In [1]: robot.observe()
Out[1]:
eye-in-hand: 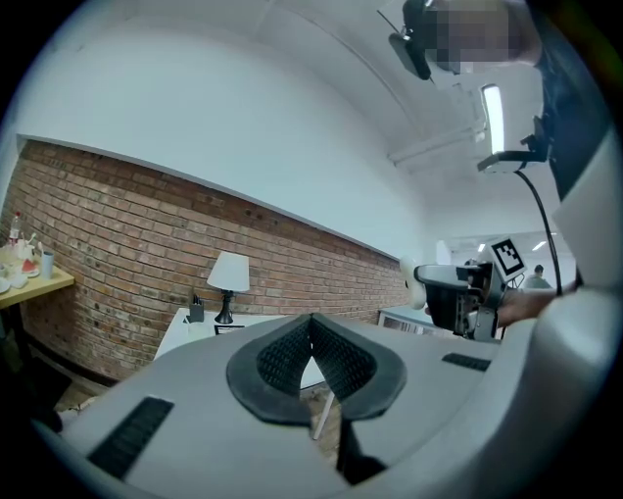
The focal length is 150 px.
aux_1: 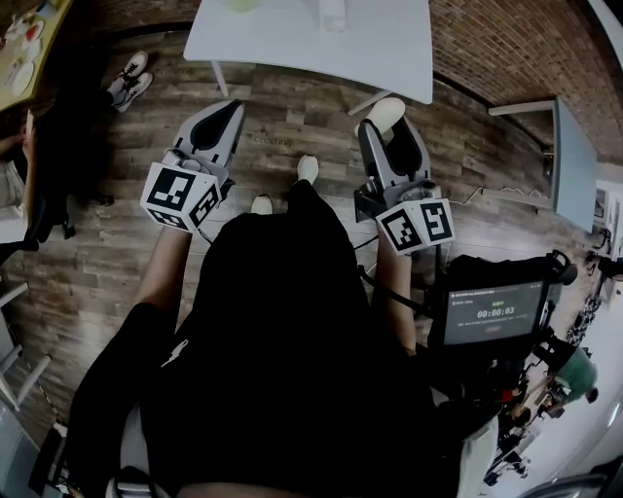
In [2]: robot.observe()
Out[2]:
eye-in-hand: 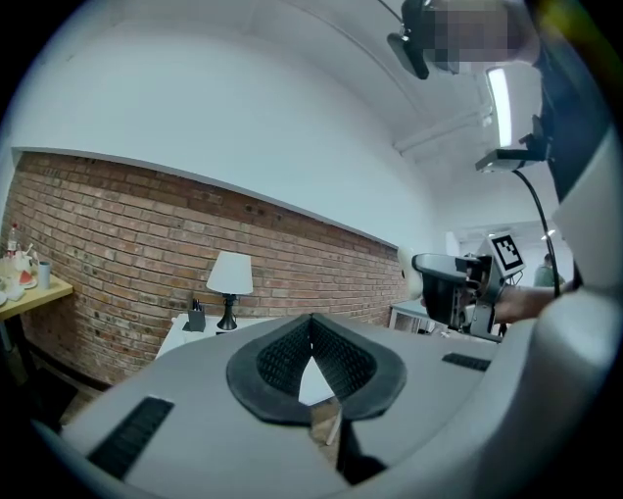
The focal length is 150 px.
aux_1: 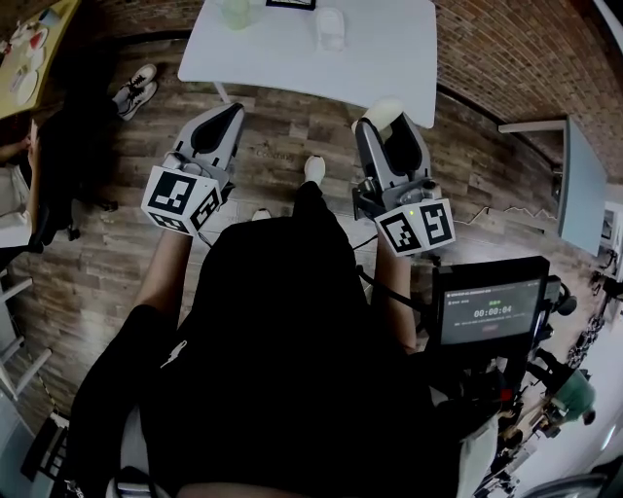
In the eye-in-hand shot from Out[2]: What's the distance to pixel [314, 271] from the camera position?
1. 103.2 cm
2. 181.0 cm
1
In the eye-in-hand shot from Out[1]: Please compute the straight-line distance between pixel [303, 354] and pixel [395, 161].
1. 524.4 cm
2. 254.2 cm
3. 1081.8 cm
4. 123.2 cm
2
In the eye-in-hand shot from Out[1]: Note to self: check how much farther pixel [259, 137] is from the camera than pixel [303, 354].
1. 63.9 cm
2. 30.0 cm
1
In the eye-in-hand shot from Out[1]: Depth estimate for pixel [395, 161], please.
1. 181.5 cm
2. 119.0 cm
1
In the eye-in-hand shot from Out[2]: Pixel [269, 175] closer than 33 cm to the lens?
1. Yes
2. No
2
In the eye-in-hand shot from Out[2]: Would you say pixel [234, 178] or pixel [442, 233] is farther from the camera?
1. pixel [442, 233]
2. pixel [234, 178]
1
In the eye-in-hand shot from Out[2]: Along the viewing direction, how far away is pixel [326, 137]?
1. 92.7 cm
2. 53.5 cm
1
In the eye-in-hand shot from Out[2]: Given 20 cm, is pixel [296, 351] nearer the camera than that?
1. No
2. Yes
2
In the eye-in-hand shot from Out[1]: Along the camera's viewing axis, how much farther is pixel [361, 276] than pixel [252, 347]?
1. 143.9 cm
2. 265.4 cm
1
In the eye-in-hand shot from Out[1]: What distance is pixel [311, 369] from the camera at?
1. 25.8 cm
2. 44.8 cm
2
